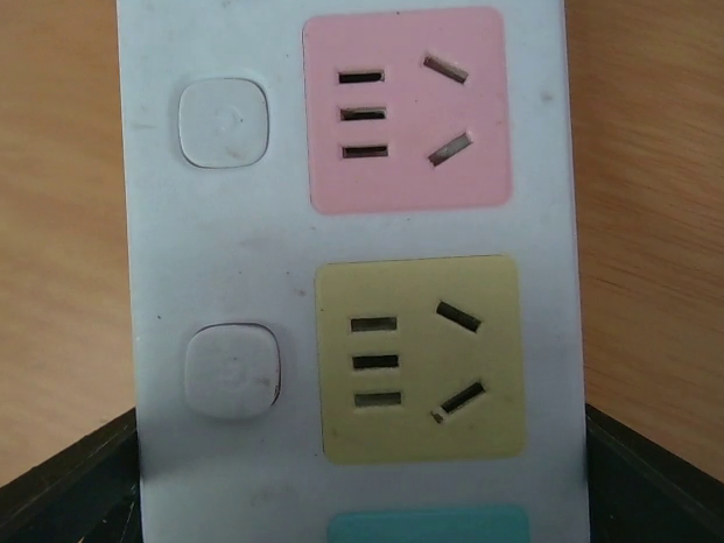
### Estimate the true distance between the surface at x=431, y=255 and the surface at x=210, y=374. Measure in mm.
Best guess: 41 mm.

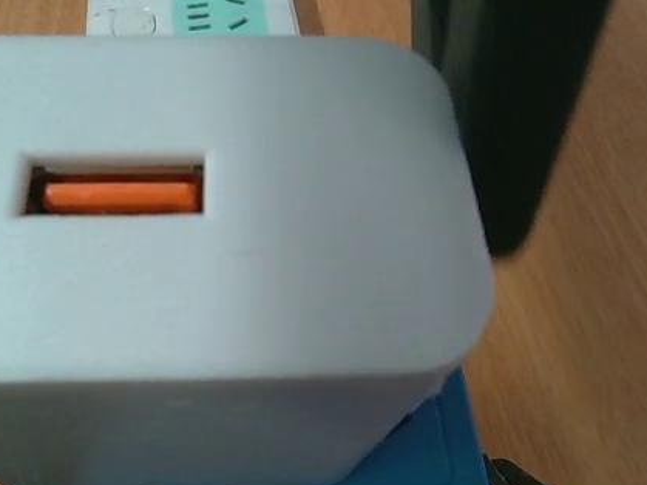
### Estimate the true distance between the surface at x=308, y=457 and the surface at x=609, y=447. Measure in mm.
Best guess: 138 mm.

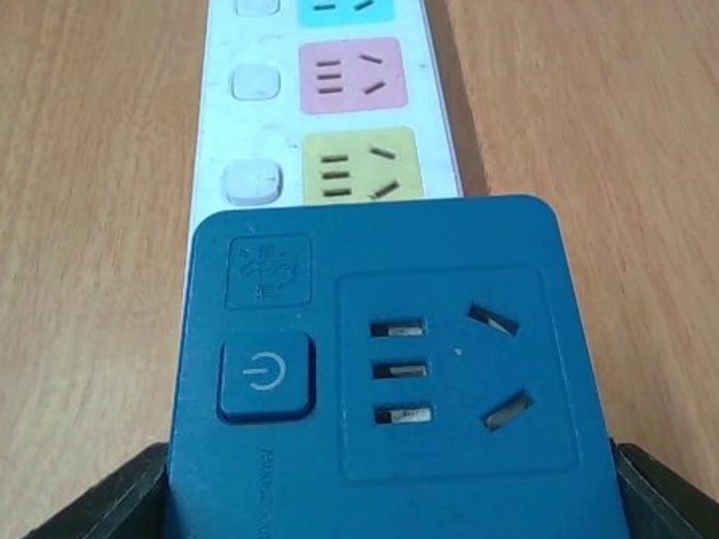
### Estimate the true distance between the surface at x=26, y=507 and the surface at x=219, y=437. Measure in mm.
Best guess: 116 mm.

